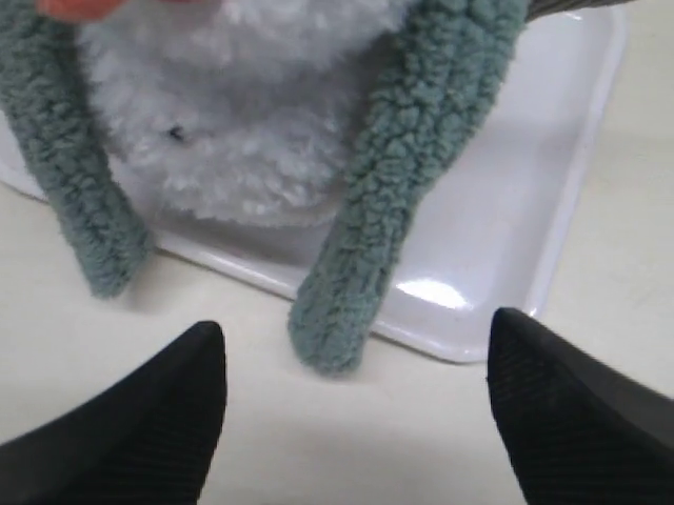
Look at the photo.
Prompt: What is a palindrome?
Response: A palindrome is a word or phrase that reads the same backwards as forwards, such as "level".

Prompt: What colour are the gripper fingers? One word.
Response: Black

Prompt: Does the point at column 254, row 127 appear closer to the camera than the surface at column 449, row 41 in this picture? Reply YES or NO.
Response: NO.

Prompt: Tell me the distance from the camera to the tray at column 504, row 242. Give it in cm. No need to be exact. Digits only.
Response: 23

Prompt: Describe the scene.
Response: A fluffy plush item with two long fuzzy limb-like strips lies on a shallow tray, which rests on a pale surface. Two dark gripper fingers reach in from the bottom corners, and something reddish is partly visible at the top edge.

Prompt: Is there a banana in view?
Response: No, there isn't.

Prompt: At what distance from the camera does the point at column 421, row 179 appear? Give it in cm. No need to be exact. Digits only.
Response: 14

